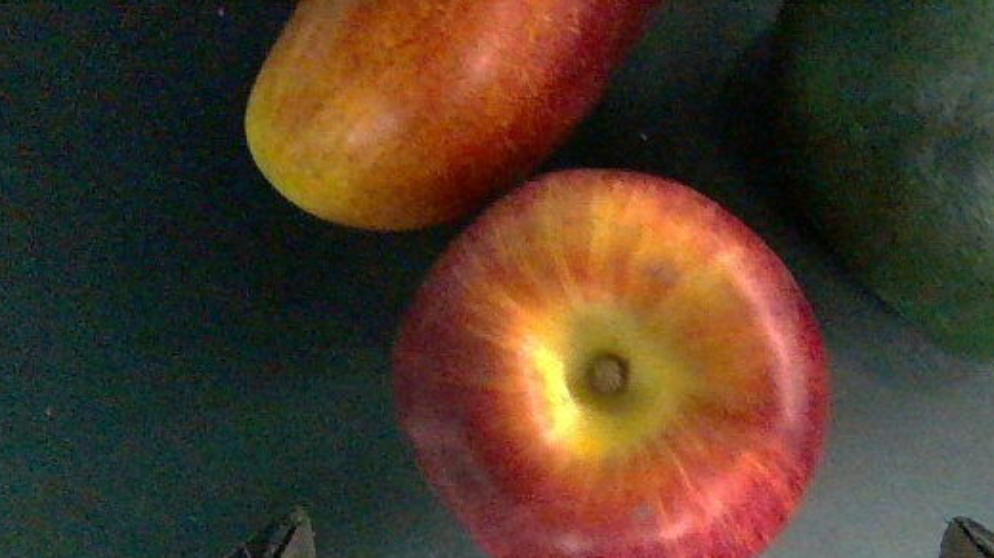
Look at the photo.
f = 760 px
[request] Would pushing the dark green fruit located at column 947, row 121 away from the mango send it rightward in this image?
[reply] yes
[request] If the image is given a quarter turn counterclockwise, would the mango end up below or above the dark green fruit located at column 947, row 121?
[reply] below
